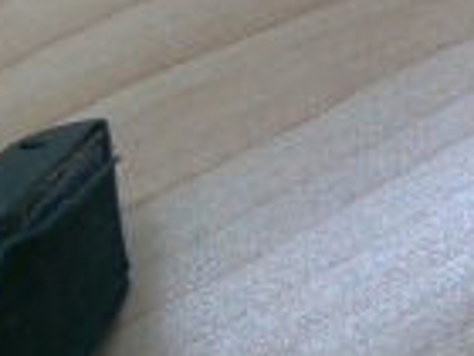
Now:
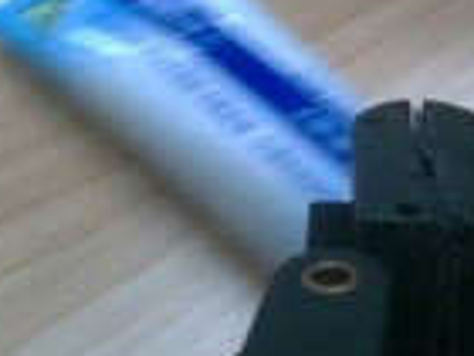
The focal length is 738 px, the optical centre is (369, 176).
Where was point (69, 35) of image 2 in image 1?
out of view
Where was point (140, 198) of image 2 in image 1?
out of view
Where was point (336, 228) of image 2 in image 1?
on the gripper
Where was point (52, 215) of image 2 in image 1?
out of view
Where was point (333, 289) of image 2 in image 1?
on the gripper
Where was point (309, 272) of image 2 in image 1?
on the gripper
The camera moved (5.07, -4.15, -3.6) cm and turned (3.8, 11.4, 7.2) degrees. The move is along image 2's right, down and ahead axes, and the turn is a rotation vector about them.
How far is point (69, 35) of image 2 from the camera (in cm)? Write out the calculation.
Same point in image 1: out of view, so can't triangulate
Estimated depth ≈ 16.8 cm
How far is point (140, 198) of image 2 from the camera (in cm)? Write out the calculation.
Same point in image 1: out of view, so can't triangulate
Estimated depth ≈ 16.9 cm
